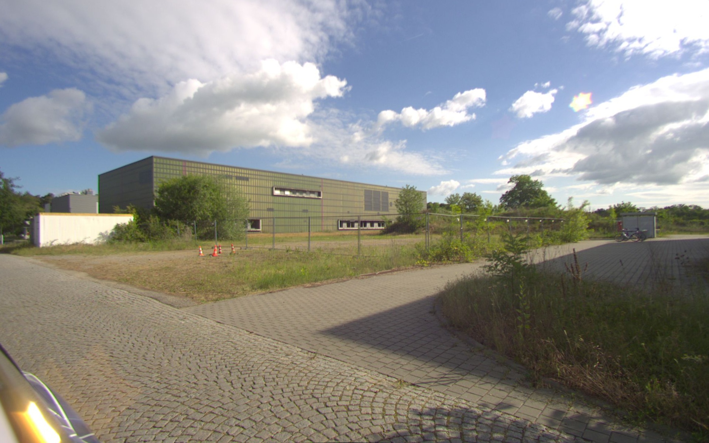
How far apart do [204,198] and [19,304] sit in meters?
26.8

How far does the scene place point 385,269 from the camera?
40.0ft

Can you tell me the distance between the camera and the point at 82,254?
22933 mm

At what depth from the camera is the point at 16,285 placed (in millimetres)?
9944

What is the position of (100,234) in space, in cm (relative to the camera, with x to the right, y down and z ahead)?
(-1975, 108, 2929)

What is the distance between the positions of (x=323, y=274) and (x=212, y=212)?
28820mm

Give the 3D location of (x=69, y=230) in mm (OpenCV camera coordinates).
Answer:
(-21064, 737, 27811)

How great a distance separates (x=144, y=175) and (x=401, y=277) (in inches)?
1852

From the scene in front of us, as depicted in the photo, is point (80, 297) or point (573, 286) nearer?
point (573, 286)

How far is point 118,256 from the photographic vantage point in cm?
2134

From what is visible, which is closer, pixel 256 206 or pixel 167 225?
pixel 167 225

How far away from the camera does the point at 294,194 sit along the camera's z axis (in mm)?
63436

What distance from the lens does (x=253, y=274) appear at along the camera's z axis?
11.3m

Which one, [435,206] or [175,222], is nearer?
[175,222]

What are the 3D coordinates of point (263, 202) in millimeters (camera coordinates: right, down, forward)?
(-13357, -2772, 57845)

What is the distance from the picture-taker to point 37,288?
9432mm

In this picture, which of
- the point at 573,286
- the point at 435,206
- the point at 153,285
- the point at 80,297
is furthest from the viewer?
the point at 435,206

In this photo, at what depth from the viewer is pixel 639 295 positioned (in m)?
6.10

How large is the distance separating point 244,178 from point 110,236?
26831 millimetres

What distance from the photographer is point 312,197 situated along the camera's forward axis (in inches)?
2572

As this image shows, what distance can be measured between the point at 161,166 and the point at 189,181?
48.0 ft

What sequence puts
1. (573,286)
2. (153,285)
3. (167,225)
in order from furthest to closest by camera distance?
1. (167,225)
2. (153,285)
3. (573,286)

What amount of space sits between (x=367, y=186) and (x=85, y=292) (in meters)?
70.3
